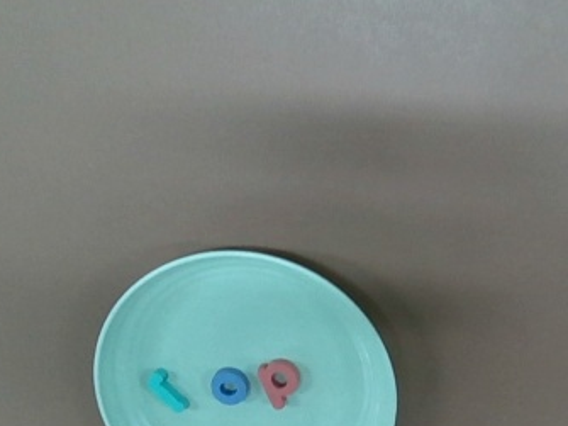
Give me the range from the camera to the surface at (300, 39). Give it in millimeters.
386 mm

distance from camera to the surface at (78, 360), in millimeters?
466 mm

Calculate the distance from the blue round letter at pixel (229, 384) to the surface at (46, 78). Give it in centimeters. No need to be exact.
22 cm

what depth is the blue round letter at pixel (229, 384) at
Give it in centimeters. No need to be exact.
44 cm

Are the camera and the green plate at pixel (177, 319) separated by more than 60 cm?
no

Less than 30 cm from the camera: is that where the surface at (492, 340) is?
no

